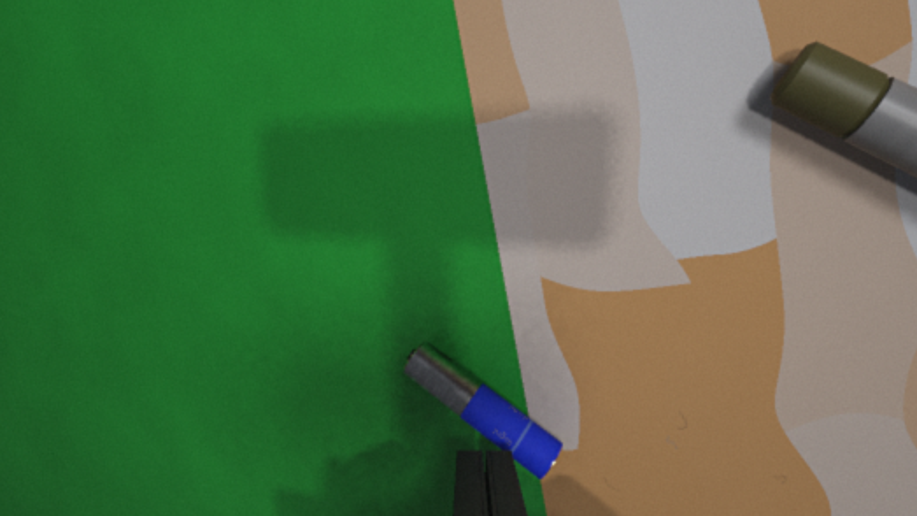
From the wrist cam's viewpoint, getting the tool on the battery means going up.
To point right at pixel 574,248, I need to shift 21 millimeters to the right and 59 millimeters up.
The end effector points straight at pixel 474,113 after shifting 2 millimeters to the left and 89 millimeters up.
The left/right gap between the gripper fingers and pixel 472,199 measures 2 millimeters to the left.
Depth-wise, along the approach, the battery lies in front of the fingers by 9 millimeters.
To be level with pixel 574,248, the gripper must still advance 10 millimeters.
